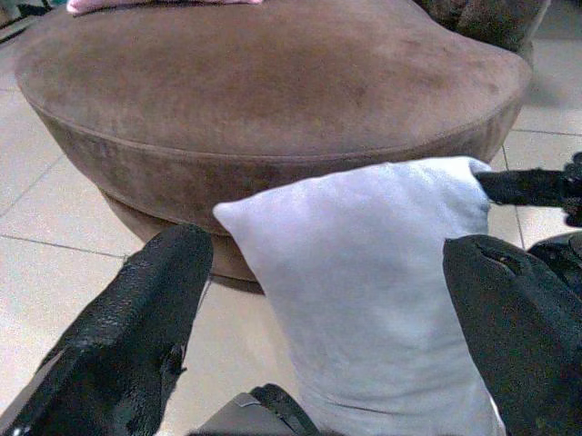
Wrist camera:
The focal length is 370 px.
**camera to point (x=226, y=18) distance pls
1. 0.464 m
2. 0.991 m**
1

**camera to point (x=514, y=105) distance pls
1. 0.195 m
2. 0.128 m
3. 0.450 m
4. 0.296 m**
3

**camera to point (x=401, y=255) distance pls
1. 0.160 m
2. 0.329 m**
2

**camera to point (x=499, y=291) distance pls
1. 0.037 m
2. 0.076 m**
2

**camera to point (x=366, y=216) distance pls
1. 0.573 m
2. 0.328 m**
2

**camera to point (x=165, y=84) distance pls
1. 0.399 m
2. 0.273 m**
1

